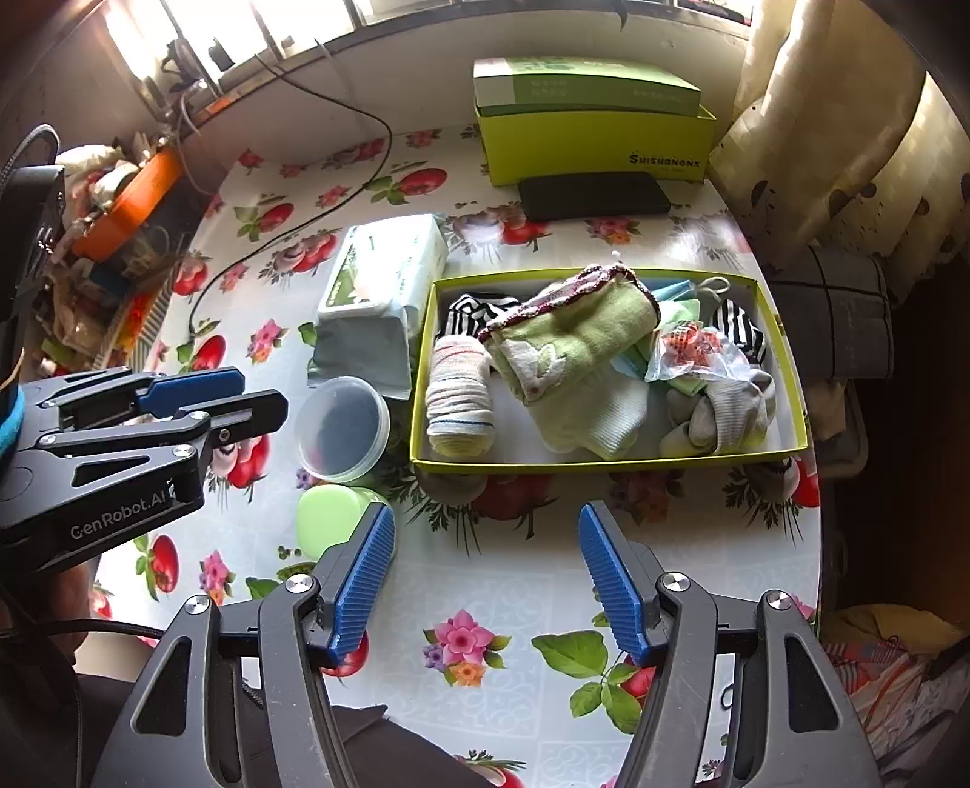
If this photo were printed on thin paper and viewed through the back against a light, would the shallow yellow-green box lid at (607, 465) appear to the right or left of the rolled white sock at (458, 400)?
Left.
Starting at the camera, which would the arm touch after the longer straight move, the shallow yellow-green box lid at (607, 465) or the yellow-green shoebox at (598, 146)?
The yellow-green shoebox.
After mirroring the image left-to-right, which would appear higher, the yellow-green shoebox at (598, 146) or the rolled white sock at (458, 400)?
The yellow-green shoebox.
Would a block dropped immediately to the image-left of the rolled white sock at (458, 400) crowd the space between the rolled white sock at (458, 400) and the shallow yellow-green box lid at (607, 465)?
No.
